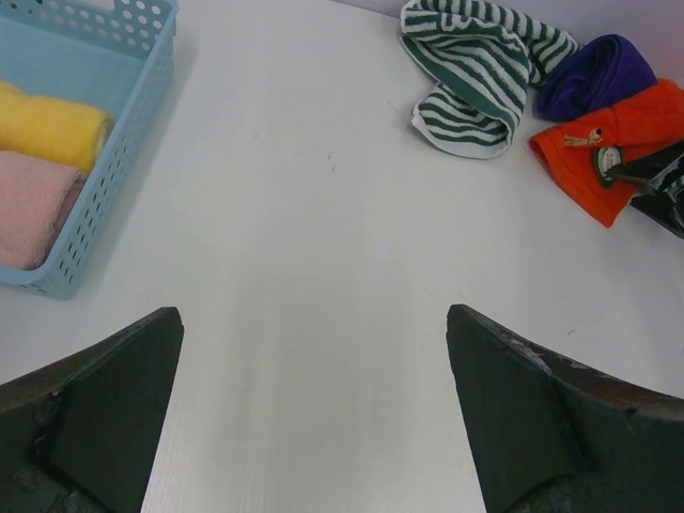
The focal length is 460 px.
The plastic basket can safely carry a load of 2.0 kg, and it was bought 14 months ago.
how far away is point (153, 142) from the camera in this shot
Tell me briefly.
Somewhere near 44.4 cm.
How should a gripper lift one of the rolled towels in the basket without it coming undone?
Grip gently around the roll
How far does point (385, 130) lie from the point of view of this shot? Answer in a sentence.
The depth is 52.3 cm.
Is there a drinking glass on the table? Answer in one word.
No
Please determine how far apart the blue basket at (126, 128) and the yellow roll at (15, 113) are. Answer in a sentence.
My estimate is 8.4 cm.
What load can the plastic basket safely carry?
The plastic basket can safely carry 2.0 kg.
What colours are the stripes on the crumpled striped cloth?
The stripes are green and white.
